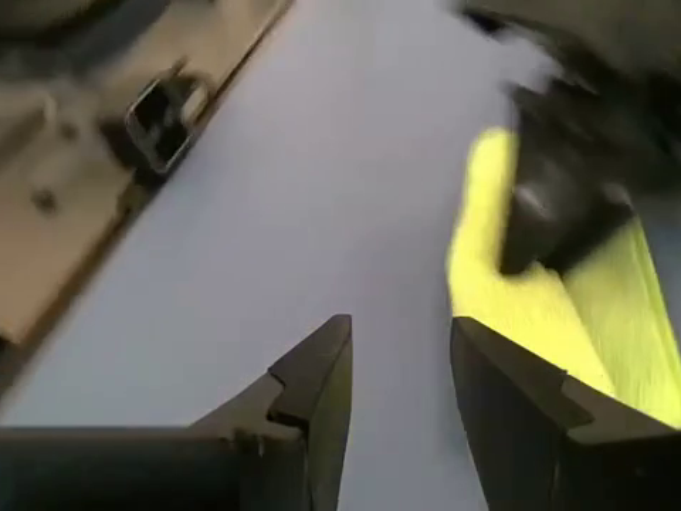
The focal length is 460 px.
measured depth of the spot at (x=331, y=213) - 0.294 m
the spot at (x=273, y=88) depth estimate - 0.403 m
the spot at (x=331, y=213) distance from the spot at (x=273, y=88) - 0.170 m
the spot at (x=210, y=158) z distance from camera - 0.354 m
